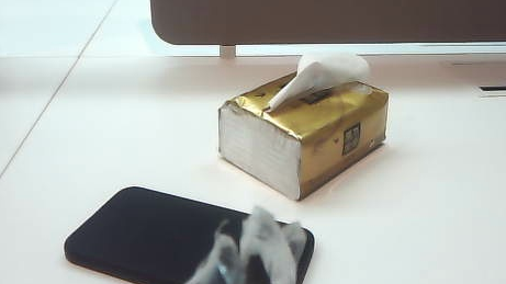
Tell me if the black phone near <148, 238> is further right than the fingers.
no
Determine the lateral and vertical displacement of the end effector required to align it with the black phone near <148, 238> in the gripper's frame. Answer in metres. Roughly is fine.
0.09 metres to the left; 0.19 metres down
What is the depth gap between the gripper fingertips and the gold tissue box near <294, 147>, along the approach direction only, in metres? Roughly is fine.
0.25 metres
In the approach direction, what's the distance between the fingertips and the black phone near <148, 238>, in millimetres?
182 millimetres
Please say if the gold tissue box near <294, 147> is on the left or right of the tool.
right
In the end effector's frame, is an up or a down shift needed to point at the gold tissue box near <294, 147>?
down
